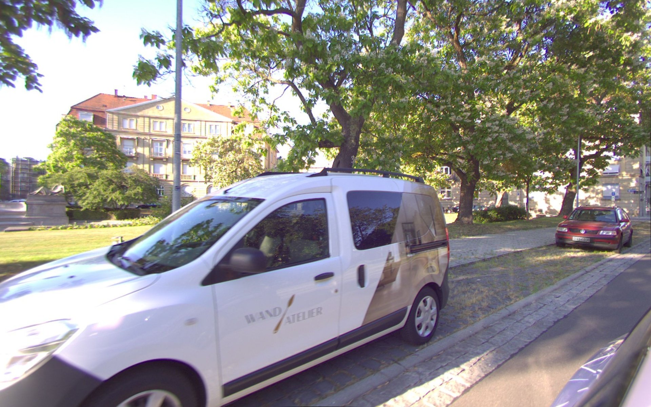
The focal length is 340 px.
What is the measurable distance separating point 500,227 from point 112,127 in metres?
68.3

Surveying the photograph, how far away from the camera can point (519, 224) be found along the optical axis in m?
18.6

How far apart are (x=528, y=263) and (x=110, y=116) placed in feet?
237

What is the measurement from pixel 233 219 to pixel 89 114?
74078mm

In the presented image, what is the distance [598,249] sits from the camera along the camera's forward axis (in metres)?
10.7

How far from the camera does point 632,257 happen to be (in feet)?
30.9

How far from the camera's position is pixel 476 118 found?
15.4 meters

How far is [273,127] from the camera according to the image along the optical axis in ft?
43.9

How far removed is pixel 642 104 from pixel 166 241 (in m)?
35.5

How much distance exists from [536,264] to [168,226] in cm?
849

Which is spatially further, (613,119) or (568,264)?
(613,119)

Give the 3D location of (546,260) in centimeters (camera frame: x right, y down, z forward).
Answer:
(575, 148, 858)

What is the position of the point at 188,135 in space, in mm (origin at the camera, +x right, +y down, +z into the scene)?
(-26500, -12310, 67175)

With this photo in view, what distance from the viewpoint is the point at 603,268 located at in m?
7.87

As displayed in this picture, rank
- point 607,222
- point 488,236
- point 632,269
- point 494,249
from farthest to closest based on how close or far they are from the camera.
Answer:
point 488,236 → point 607,222 → point 494,249 → point 632,269

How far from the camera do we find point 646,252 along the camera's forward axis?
10.6 m

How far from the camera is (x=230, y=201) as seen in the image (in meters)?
2.65

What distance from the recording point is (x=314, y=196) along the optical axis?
2776mm

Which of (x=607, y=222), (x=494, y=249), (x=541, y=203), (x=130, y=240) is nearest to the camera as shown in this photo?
(x=130, y=240)

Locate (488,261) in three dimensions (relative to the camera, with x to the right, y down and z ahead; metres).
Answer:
(4.10, 1.45, 8.25)

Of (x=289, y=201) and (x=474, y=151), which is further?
(x=474, y=151)

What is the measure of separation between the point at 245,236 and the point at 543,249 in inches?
400

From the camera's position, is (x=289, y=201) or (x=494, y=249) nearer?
(x=289, y=201)
